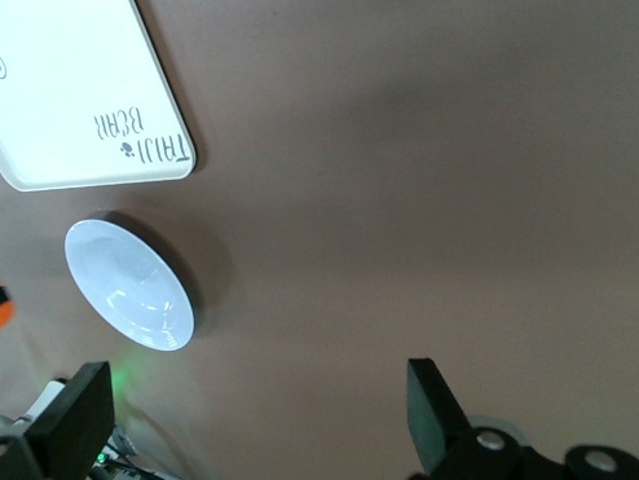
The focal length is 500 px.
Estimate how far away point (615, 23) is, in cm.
30.8
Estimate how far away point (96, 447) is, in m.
0.137
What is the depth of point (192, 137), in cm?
52.7
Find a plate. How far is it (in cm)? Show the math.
Location: (129, 286)
Endpoints: (71, 227), (187, 342)
Size in pixels = √((187 - 71)² + (342 - 227)²) = 163 px
Actual size ≈ 21.7 cm
Depth = focal length · actual size / size in pixels = 500 · 21.7 / 163 = 66.6 cm
